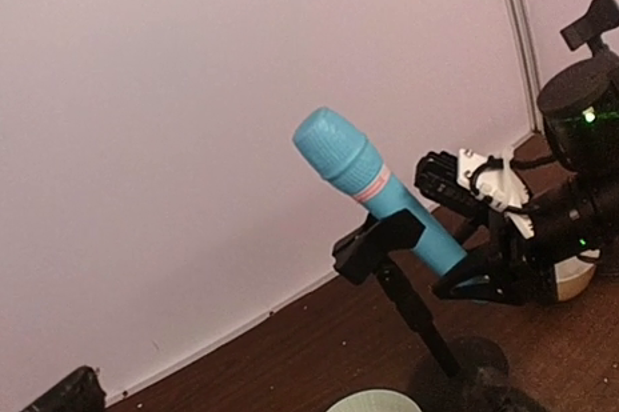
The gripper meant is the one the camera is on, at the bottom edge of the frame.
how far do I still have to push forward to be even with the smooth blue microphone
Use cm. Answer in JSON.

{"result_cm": 22.5}

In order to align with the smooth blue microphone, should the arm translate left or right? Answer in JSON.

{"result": "right"}

